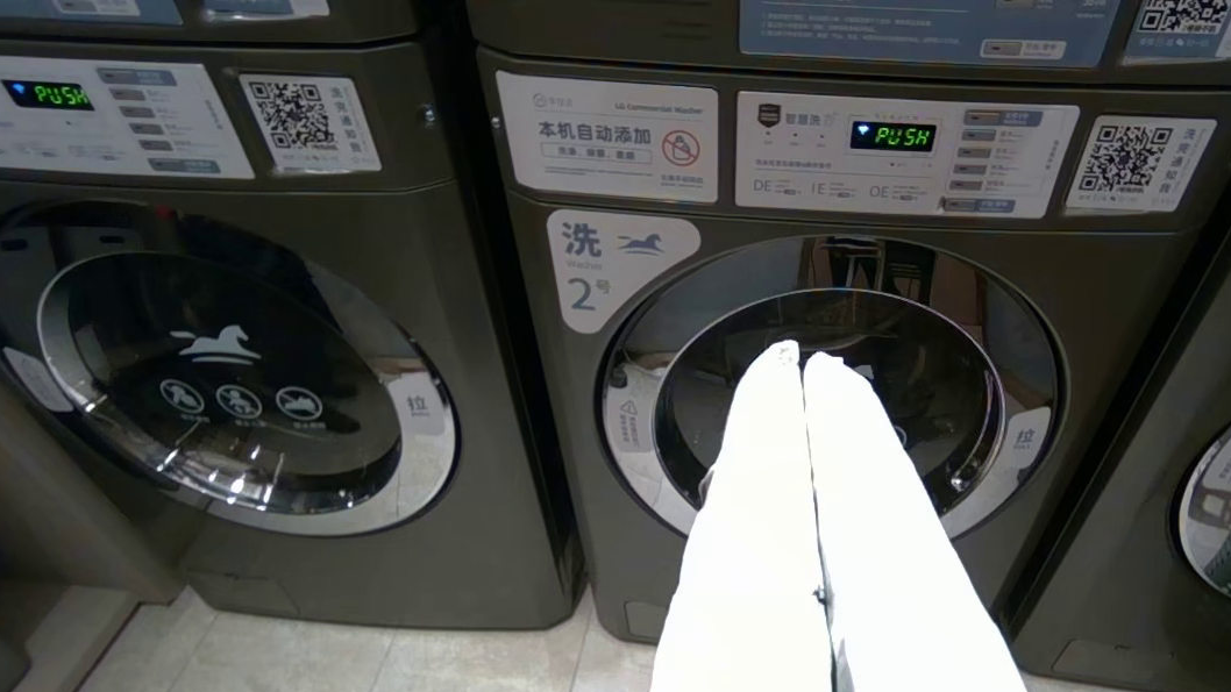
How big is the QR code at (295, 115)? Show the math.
Actual size ≈ 6.2 cm
Edge pixels: (256, 114), (328, 117)
Apparent size = sqrt((328 - 256)^2 + (117 - 114)^2) = 72 px
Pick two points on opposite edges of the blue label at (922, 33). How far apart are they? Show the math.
Actual size ≈ 27.7 cm
Edge pixels: (740, 33), (1109, 33)
Apparent size = 1109 - 740 = 369 px
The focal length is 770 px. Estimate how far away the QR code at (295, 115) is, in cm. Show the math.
Depth = focal length * actual size / apparent size = 770 * 6.2 / 72 = 66.3 cm
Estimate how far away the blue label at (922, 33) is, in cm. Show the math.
Depth = focal length * actual size / apparent size = 770 * 27.7 / 369 = 57.8 cm
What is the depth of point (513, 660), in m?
1.31
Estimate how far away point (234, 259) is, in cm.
78.6
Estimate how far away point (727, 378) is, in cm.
86.2
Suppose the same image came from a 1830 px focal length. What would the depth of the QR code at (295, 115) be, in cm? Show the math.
Depth = focal length * actual size / apparent size = 1830 * 6.2 / 72 = 157.6 cm
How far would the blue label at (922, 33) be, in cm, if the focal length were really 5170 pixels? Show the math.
Depth = focal length * actual size / apparent size = 5170 * 27.7 / 369 = 388.1 cm
